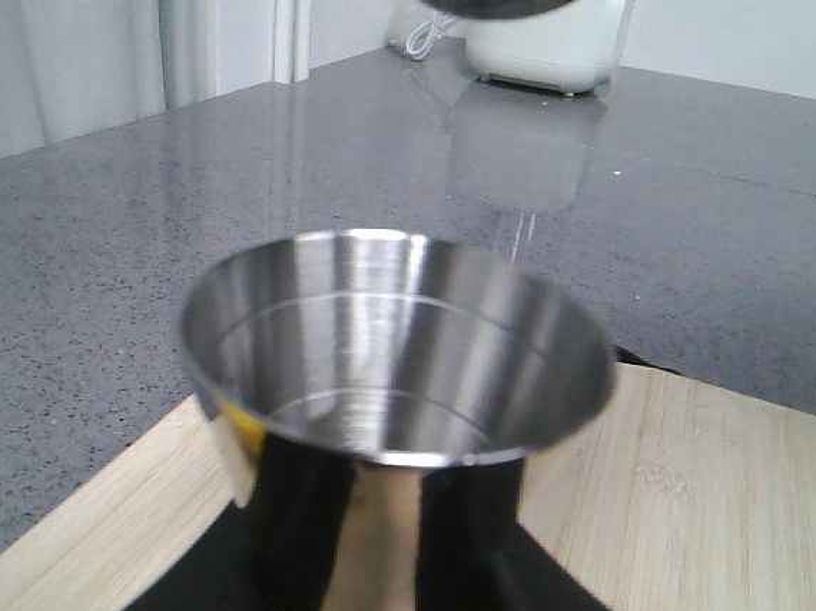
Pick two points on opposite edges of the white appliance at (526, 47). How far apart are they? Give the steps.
Physical size ≈ 20.5 cm
Edges: (465, 47), (622, 47)
Size in the image = 622 - 465 = 157 px
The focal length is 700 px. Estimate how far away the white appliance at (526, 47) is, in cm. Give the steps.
Distance = focal length · physical size / size in the image = 700 · 20.5 / 157 = 91.4 cm
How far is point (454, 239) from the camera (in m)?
0.52
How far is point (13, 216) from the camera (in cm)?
47.2
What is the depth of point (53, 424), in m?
0.30
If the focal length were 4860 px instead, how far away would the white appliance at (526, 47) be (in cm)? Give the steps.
Distance = focal length · physical size / size in the image = 4860 · 20.5 / 157 = 634.6 cm
